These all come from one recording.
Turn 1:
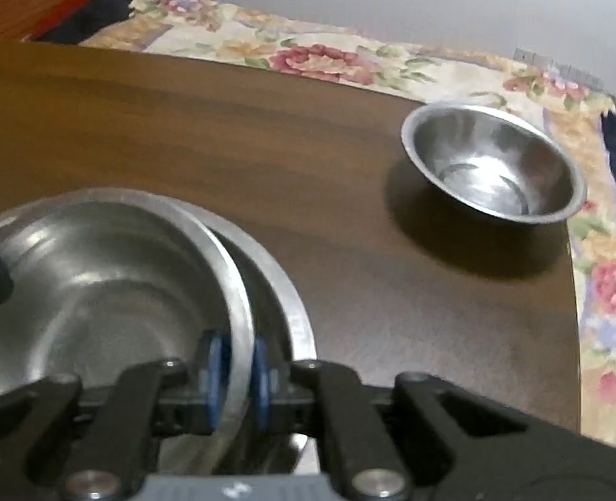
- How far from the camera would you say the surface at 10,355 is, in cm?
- Roughly 16.3 centimeters
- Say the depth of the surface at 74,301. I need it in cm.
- Roughly 17.7 centimeters
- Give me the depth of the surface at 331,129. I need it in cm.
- Roughly 37.4 centimeters
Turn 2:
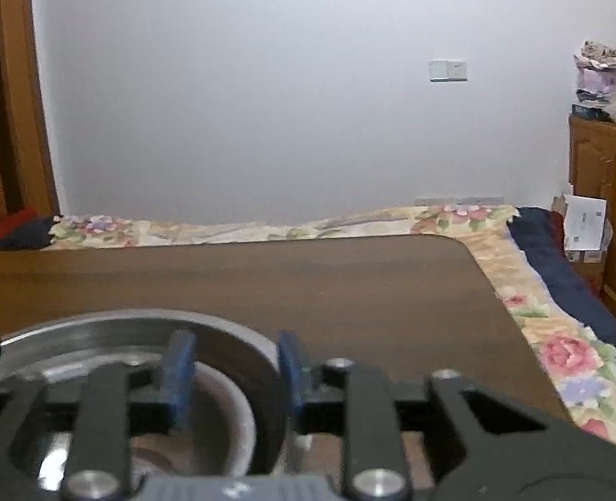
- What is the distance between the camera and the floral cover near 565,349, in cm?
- Roughly 72.1 centimeters
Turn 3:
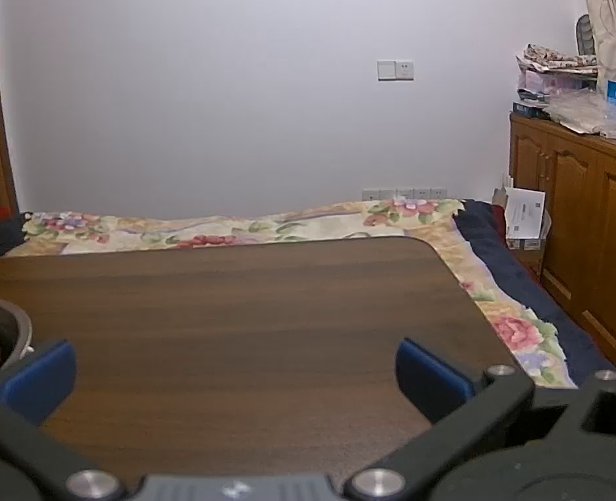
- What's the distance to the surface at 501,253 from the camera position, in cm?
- Roughly 123.0 centimeters
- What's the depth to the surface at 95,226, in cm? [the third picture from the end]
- Roughly 16.9 centimeters
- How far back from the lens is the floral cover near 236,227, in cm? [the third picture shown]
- Roughly 150.5 centimeters
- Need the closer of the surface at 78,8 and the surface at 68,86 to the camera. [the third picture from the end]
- The surface at 68,86
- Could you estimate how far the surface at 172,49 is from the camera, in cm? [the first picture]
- Roughly 109.8 centimeters
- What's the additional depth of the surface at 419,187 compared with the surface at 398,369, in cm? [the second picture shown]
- Roughly 184.9 centimeters
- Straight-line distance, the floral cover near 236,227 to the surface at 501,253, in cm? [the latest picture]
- Roughly 79.2 centimeters
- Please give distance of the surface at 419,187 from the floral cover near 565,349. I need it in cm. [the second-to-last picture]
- Roughly 147.4 centimeters
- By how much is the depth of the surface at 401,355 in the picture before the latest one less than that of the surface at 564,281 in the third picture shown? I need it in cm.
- 146.9 centimeters
